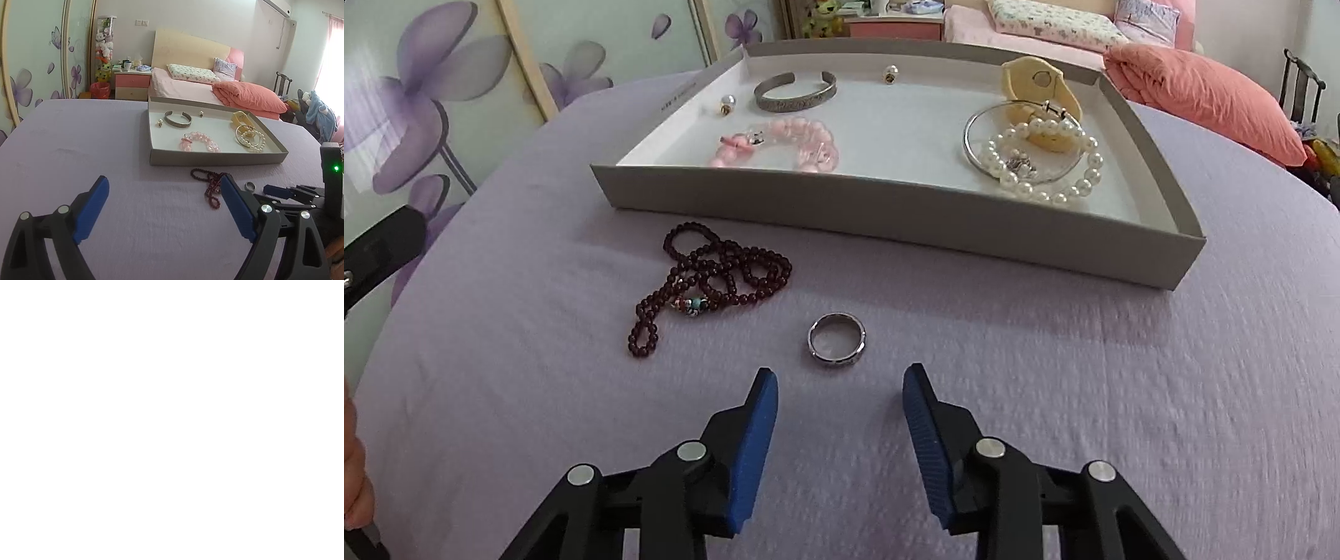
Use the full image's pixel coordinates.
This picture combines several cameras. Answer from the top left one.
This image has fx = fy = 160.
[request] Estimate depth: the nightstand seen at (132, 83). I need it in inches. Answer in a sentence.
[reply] Along the camera's viewing axis, the nightstand seen at (132, 83) is 71.3in out.
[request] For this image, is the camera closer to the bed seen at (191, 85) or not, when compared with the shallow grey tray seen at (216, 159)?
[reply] Nope.
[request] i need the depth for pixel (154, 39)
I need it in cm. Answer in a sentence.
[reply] From the viewpoint of this photo, pixel (154, 39) is 180.7cm away.
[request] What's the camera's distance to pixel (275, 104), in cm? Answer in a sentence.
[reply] The range from the camera to pixel (275, 104) is 127.0cm.
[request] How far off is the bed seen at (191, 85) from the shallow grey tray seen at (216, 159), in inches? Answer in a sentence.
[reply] The distance from the shallow grey tray seen at (216, 159) to the bed seen at (191, 85) is 59.9in.
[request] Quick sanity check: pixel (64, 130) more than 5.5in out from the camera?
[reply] Yep.
